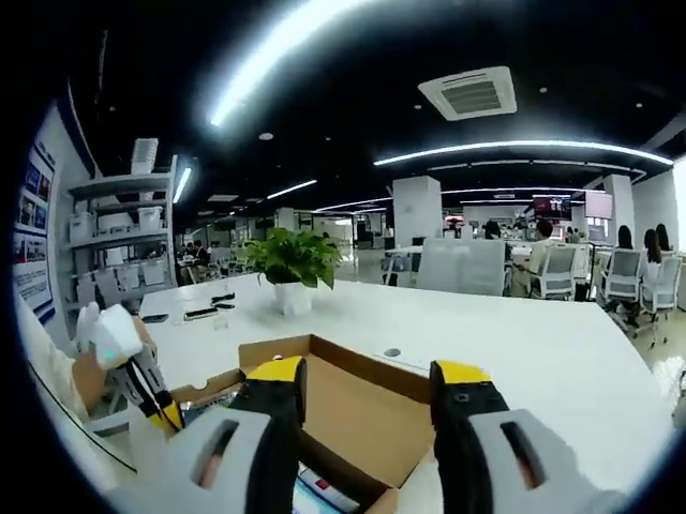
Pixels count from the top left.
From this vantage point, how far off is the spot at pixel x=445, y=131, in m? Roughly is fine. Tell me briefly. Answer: Its depth is about 2.8m.
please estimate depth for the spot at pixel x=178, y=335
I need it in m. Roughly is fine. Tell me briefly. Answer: Somewhere near 0.5m.
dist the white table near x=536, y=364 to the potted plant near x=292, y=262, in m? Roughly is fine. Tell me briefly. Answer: 0.8m
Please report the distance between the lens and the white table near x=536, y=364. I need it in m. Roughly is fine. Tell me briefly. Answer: Maybe 0.3m.
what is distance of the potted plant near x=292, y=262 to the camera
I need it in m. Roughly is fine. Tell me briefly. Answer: Somewhere near 0.7m.
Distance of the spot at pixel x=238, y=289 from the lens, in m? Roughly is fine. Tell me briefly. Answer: Depth: 1.2m.
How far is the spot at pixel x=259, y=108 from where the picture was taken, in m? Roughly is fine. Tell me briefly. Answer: Estimated at 2.0m.
